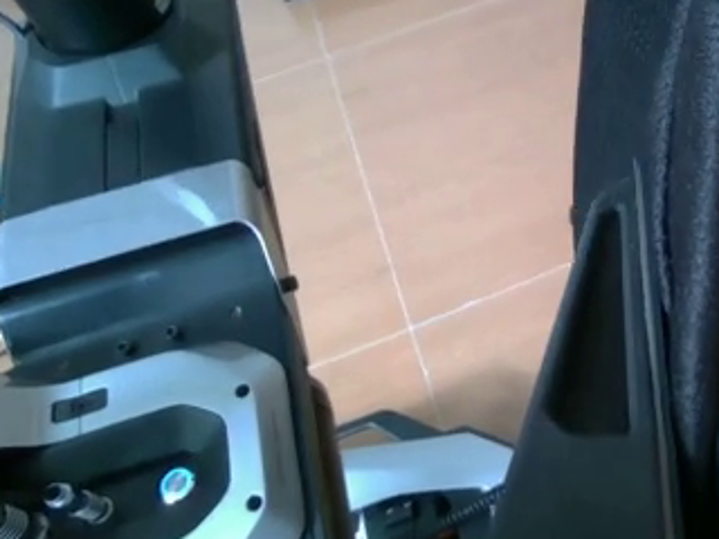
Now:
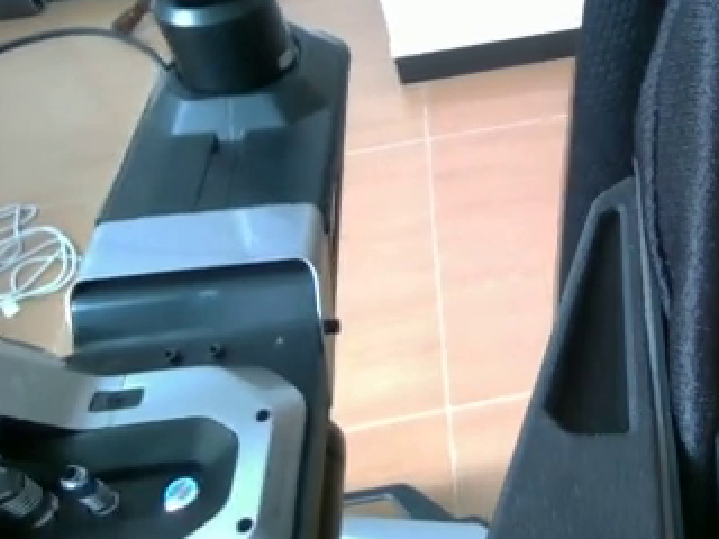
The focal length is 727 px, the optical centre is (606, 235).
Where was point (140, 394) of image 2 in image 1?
[104, 394]
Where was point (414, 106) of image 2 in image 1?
[304, 23]
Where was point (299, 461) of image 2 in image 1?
[292, 426]
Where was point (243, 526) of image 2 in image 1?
[253, 504]
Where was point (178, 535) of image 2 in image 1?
[187, 527]
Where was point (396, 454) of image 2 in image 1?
[369, 380]
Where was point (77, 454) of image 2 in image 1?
[54, 469]
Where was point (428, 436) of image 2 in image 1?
[396, 358]
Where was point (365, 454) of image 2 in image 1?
[339, 387]
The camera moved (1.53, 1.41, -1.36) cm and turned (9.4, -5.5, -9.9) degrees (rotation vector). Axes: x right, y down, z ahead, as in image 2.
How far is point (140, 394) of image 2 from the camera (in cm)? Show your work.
Same point in image 1: (104, 394)
Lens distortion: small
Corrected for the turn = (104, 394) rotated by (-9.4, 5.5, 9.9) degrees = (155, 427)
Parallax in y = 427 - 394 = 33 px
Pixels from centre = 427 - 235 = 192 px
Depth = (focal length · move down - pixels from centre · move ahead) / parallax = (727 · 1.41 - 192 · (-1.36)) / 33 = (1025.07 - (-261.12)) / 33 = 1286.19 / 33 = 39.0 cm
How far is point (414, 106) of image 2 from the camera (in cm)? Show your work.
Same point in image 1: (304, 23)
Lens distortion: small
Corrected for the turn = (304, 23) rotated by (-9.4, 5.5, 9.9) degrees = (420, 113)
Parallax in y = 113 - 106 = 7 px, too small to triangulate
Depth by eye ≈ 194.8 cm
